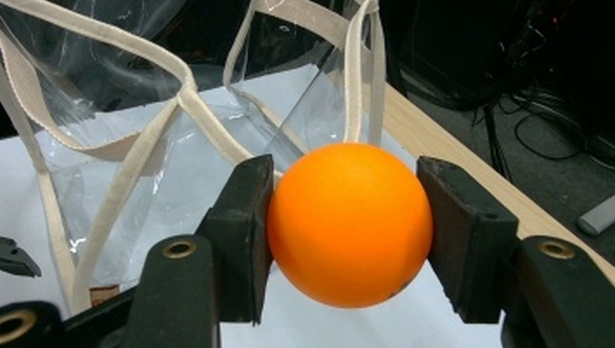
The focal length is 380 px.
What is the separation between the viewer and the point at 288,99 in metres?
0.487

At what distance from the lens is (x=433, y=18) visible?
1.490 meters

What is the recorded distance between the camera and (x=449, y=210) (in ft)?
0.266

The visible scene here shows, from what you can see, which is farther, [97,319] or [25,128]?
[25,128]

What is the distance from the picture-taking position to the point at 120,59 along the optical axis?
34.0 centimetres

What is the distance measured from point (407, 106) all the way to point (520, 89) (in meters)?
1.502

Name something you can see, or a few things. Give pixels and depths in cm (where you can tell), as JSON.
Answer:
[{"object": "orange ball", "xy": [349, 222], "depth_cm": 8.1}, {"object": "clear plastic bag", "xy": [137, 104]}]

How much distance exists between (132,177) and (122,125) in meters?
0.252

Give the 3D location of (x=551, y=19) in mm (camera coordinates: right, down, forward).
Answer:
(1055, -666, 1575)

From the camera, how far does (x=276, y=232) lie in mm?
89

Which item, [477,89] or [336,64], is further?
[477,89]

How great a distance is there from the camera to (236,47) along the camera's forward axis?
15.53 inches

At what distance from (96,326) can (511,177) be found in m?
1.499

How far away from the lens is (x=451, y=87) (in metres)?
1.617

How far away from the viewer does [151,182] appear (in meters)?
0.213

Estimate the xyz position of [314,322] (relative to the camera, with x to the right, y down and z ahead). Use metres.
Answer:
(0.006, 0.116, 0.296)

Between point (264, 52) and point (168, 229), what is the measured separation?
20.6 centimetres

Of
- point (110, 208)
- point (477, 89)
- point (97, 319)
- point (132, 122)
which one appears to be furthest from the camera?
point (477, 89)
